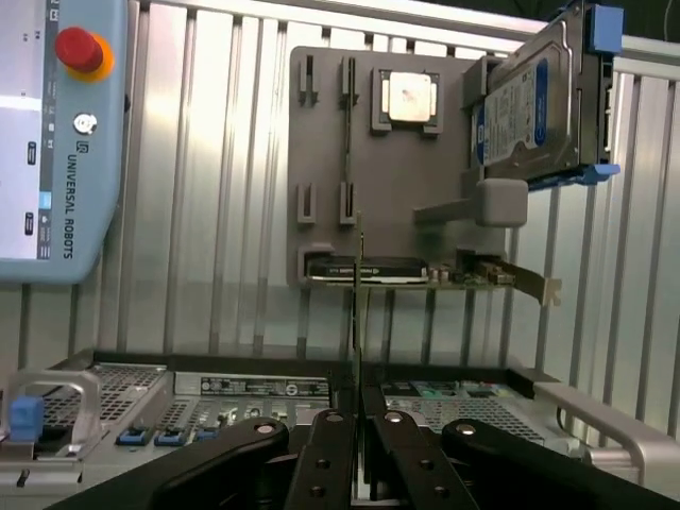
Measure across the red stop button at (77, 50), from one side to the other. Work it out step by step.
Physical size ≈ 2.9 cm
Edges: (64, 64), (93, 36)
Apparent size = sqrt((93 - 64)^2 + (64 - 36)^2) = 40 px
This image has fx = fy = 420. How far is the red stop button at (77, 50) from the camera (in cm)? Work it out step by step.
Depth = focal length * physical size / apparent size = 420 * 2.9 / 40 = 30.4 cm
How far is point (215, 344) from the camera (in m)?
0.375
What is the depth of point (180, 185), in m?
0.367
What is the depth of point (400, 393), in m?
0.352
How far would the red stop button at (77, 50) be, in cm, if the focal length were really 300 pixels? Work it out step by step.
Depth = focal length * physical size / apparent size = 300 * 2.9 / 40 = 21.8 cm
